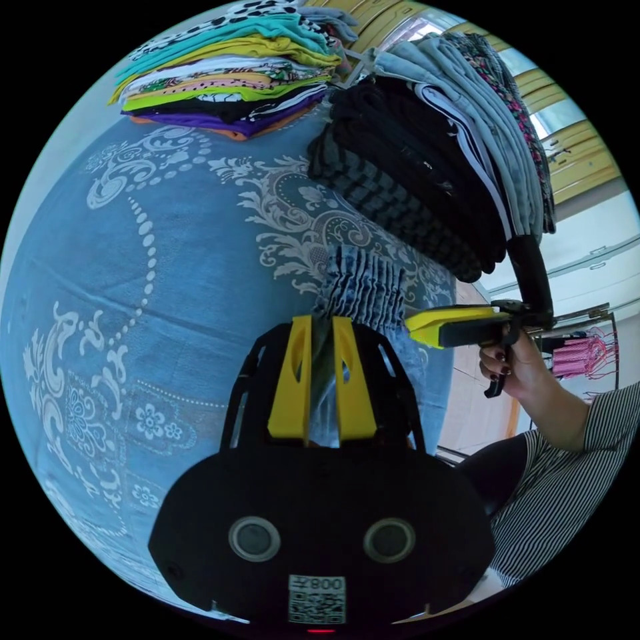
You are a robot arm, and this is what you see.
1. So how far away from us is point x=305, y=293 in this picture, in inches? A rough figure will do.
about 5 inches
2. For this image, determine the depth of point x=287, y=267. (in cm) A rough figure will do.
about 13 centimetres
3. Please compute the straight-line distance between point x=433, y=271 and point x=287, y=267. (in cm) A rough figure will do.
about 19 centimetres
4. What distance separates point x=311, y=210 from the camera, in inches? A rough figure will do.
about 6 inches
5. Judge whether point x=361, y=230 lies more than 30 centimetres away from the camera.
no
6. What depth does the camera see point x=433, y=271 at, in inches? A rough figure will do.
about 8 inches
